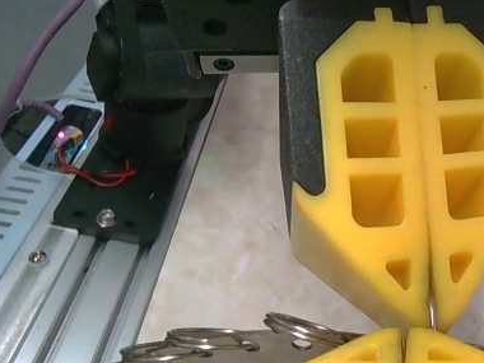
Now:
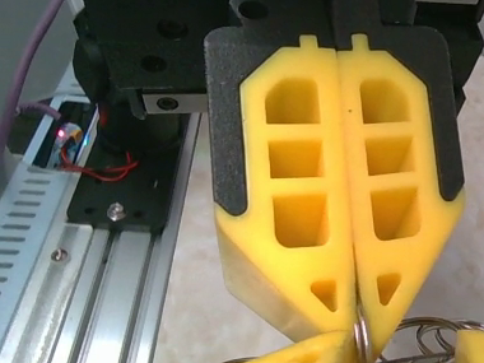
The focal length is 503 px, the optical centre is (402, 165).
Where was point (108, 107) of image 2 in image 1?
[115, 110]
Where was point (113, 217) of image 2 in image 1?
[103, 223]
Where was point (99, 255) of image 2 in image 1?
[81, 262]
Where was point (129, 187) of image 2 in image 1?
[123, 196]
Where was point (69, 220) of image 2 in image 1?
[54, 222]
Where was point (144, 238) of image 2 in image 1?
[131, 250]
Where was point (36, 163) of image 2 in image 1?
[29, 161]
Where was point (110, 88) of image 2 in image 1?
[121, 87]
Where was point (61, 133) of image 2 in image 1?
[61, 134]
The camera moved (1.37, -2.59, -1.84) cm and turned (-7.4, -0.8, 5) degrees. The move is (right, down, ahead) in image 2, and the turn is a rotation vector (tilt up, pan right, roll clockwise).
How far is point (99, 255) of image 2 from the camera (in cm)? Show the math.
Match in image 1: (81, 262)
Lens distortion: small
Corrected for the turn = (81, 262) rotated by (7.4, 0.8, -5) degrees = (104, 222)
Shift in y = 222 − 255 = -33 px
Pixels from centre = 222 − 165 = 57 px
Depth = (focal length × move down − pixels from centre × move ahead) / shift = (503 × (-2.59) − 57 × (-1.84)) / (-33) = (-1302.77 − (-104.88)) / (-33) = -1197.89 / (-33) = 36.3 cm
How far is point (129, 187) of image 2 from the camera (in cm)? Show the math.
Match in image 1: (123, 196)
Lens distortion: small
Corrected for the turn = (123, 196) rotated by (7.4, 0.8, -5) degrees = (134, 155)
Shift in y = 155 − 187 = -32 px
Pixels from centre = 155 − 165 = -10 px
Depth = (focal length × move down − pixels from centre × move ahead) / shift = (503 × (-2.59) − (-10) × (-1.84)) / (-32) = (-1302.77 − 18.4) / (-32) = -1321.17 / (-32) = 41.3 cm
